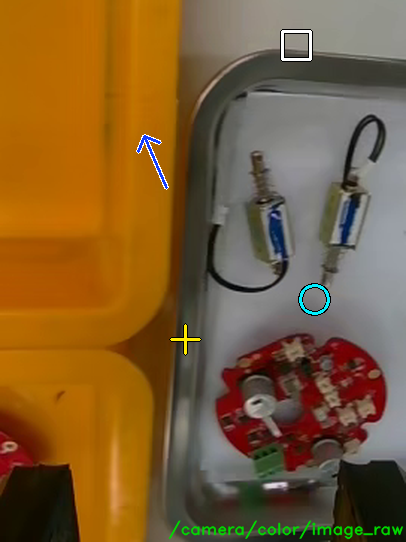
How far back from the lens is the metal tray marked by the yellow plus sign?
0.277 m
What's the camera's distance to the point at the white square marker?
0.258 m
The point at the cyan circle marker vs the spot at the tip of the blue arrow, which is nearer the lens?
the spot at the tip of the blue arrow
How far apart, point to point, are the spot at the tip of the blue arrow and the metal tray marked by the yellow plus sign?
0.112 m
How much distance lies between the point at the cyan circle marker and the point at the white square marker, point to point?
0.128 m
